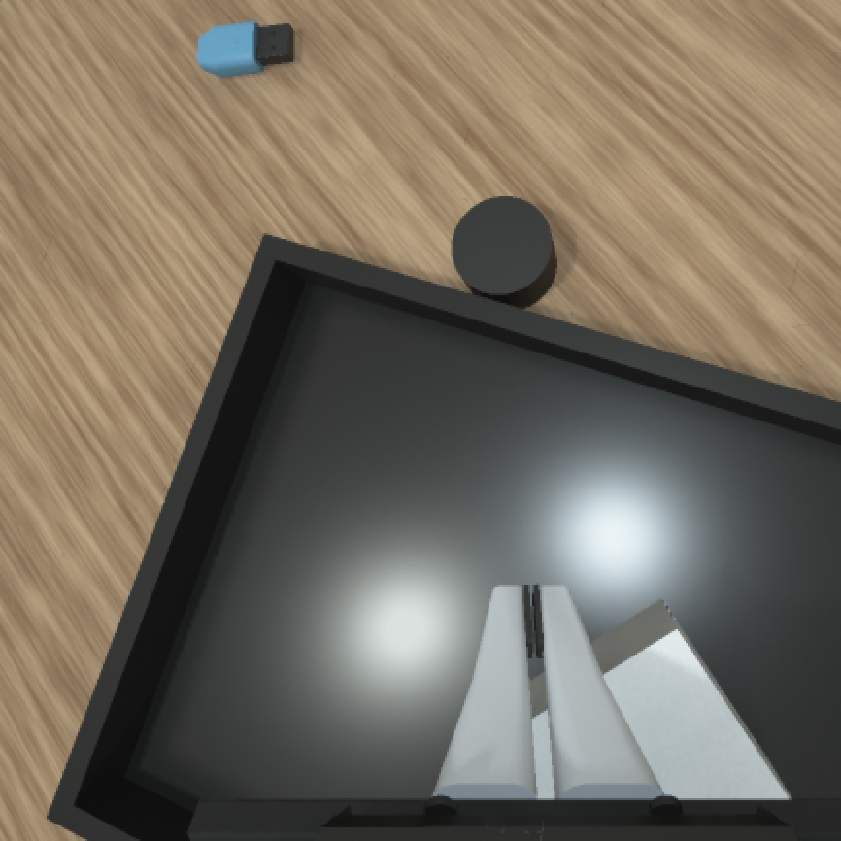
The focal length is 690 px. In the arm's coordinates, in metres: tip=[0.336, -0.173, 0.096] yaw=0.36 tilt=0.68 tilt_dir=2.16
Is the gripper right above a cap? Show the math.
Cap: at (505, 251)
Going straight down, the gripper lands at: (550, 572)
Error right in the image ≈ -0.009 m
Error up in the image ≈ 0.094 m
Image right, in the arm's axes = (cos(yaw), sin(yaw)) = (cos(0.36), sin(0.36)) = (0.936, 0.352)
Image up, in the arm's axes = (-sin(yaw), cos(yaw)) = (-0.352, 0.936)
Move = error right × image right + error up × image up = -0.009 × (0.936, 0.352) + 0.094 × (-0.352, 0.936) = (-0.042, 0.085) m
Goal = tip + move = (0.336, -0.173) + (-0.042, 0.085) = (0.294, -0.088) m
Length of the move = √((-0.042)² + 0.085²) = 0.095 m
Lined up (within 0.02 m)? 0.095 ≥ 0.02, so no
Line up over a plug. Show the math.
Plug: at (245, 47)
Going straight down, the gripper lands at: (550, 572)
Error right in the image ≈ -0.102 m
Error up in the image ≈ 0.177 m
Image right, in the arm's axes = (cos(yaw), sin(yaw)) = (cos(0.36), sin(0.36)) = (0.936, 0.352)
Image up, in the arm's axes = (-sin(yaw), cos(yaw)) = (-0.352, 0.936)
Move = error right × image right + error up × image up = -0.102 × (0.936, 0.352) + 0.177 × (-0.352, 0.936) = (-0.158, 0.130) m
Goal = tip + move = (0.336, -0.173) + (-0.158, 0.130) = (0.178, -0.043) m
Length of the move = √((-0.158)² + 0.130²) = 0.205 m
Lined up to begin with (within 0.02 m)? 0.205 ≥ 0.02, so no
